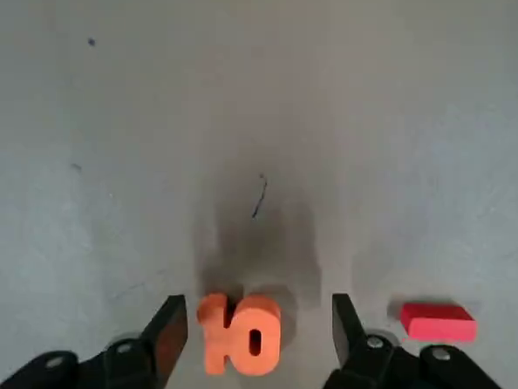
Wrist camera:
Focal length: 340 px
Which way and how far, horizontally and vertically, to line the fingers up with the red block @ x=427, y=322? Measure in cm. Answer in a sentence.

For a straight-on approach to the red block @ x=427, y=322, shift the end effector 7.8 cm right and 0.9 cm down.

